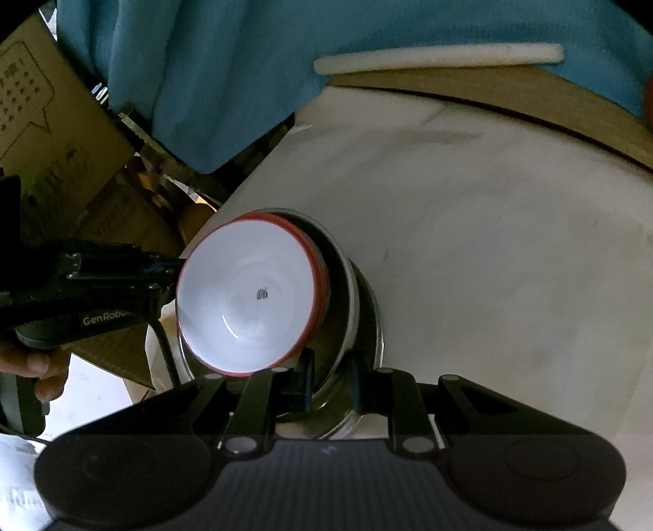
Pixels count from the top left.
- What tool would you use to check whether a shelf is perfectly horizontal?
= A spirit level
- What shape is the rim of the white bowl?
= The rim of the white bowl is round.
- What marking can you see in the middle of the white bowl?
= A small dark printed mark
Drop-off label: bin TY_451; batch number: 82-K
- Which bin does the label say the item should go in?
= The label says it should go in bin TY_451.
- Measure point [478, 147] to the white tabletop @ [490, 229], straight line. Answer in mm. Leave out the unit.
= 87
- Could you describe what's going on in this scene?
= A camera looks down on a pale table where a white bowl with a red rim is nested with round metal dishes. A black gripper reaches in from the bottom, and a hand on the left holds another dark device. A blue cloth, a long pale stick and a cardboard box are near the top and left edges.
